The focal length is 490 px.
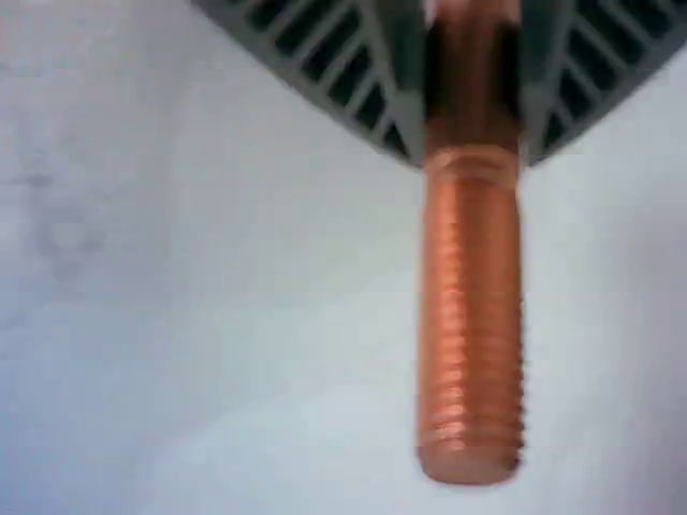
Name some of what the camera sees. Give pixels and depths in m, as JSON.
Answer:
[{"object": "copper-coloured threaded bolt", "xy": [472, 323], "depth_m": 0.075}]

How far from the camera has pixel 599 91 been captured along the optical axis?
0.239 feet

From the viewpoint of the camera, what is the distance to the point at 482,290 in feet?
0.251

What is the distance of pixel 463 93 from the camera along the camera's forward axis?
0.084 metres

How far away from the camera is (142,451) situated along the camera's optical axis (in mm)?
186

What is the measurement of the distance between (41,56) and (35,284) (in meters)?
0.071

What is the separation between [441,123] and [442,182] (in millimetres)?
10

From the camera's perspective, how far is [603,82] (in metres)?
0.072

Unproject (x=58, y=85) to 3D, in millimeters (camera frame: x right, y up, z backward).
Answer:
(-79, 48, -142)

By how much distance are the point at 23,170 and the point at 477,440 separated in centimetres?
14.7

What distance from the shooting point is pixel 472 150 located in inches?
3.25

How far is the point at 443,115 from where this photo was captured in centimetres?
8.5

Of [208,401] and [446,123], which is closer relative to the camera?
[446,123]

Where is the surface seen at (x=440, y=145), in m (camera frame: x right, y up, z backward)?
(0.019, 0.019, -0.086)

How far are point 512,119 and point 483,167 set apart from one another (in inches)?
0.42

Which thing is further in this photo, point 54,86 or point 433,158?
point 54,86

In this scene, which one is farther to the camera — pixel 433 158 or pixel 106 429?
pixel 106 429

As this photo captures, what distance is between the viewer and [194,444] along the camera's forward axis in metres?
0.187
